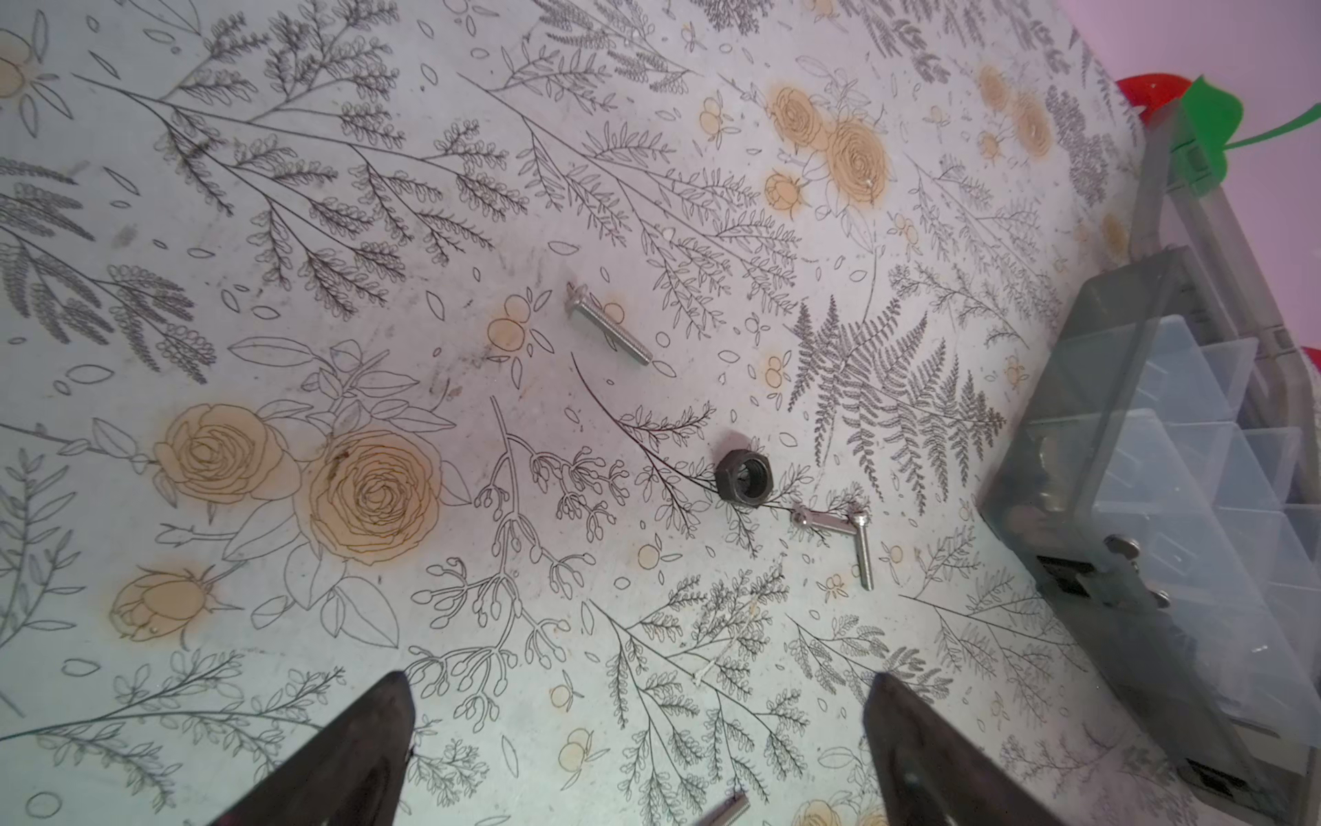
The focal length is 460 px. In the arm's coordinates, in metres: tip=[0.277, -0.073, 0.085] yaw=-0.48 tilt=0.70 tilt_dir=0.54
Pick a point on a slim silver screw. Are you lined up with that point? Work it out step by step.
Slim silver screw: at (612, 329)
Where the gripper would land if lowered vertically: (559, 604)
Offset right in the image ≈ 0.018 m
Offset up in the image ≈ 0.094 m
Image right, in the arm's axes = (cos(yaw), sin(yaw)) = (cos(-0.48), sin(-0.48)) = (0.887, -0.462)
Image up, in the arm's axes = (-sin(yaw), cos(yaw)) = (0.462, 0.887)
Move = offset right × image right + offset up × image up = 0.018 × (0.887, -0.462) + 0.094 × (0.462, 0.887) = (0.059, 0.075) m
Goal = tip + move = (0.277, -0.073) + (0.059, 0.075) = (0.336, 0.002) m
Distance to move = √(0.059² + 0.075²) = 0.095 m
Lined up (within 0.02 m)? 0.095 ≥ 0.02, so no
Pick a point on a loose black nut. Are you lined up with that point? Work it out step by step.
Loose black nut: at (744, 477)
Where the gripper would land if lowered vertically: (559, 604)
Offset right in the image ≈ 0.077 m
Offset up in the image ≈ 0.041 m
Image right, in the arm's axes = (cos(yaw), sin(yaw)) = (cos(-0.48), sin(-0.48)) = (0.887, -0.462)
Image up, in the arm's axes = (-sin(yaw), cos(yaw)) = (0.462, 0.887)
Move = offset right × image right + offset up × image up = 0.077 × (0.887, -0.462) + 0.041 × (0.462, 0.887) = (0.087, 0.001) m
Goal = tip + move = (0.277, -0.073) + (0.087, 0.001) = (0.364, -0.072) m
Distance to move = √(0.087² + 0.001²) = 0.087 m
Lined up (within 0.02 m)? 0.087 ≥ 0.02, so no
